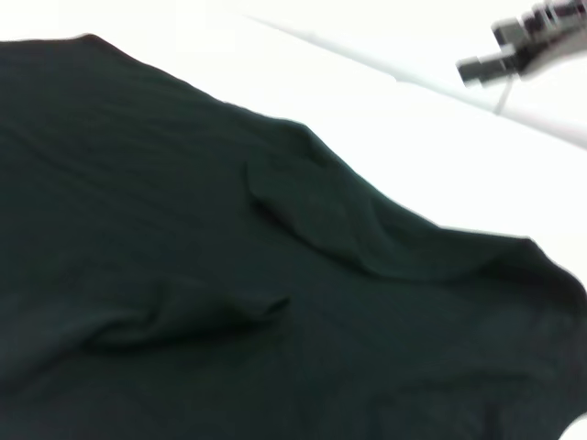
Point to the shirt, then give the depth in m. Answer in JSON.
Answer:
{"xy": [230, 276], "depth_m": 0.377}

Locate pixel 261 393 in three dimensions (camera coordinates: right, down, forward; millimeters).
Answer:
(-13, 89, 294)

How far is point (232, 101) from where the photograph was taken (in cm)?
68.5

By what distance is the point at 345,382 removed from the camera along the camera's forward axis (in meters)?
0.315

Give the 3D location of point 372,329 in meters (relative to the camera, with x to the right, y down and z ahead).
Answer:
(0.055, 0.069, 0.362)

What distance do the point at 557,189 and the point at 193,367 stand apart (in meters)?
0.538

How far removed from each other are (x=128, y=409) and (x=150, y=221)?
0.570 ft

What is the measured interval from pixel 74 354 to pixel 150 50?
23.28 inches

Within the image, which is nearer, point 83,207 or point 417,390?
point 417,390

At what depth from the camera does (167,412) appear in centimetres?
27.1

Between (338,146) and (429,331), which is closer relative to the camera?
(429,331)

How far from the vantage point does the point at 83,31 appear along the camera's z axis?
0.791 metres

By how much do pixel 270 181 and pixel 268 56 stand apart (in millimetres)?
471

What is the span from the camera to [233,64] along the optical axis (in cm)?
82.9

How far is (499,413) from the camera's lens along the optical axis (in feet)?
1.042

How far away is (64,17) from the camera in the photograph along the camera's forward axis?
826mm

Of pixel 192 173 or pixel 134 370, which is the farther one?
pixel 192 173

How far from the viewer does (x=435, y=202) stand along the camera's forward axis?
560 millimetres
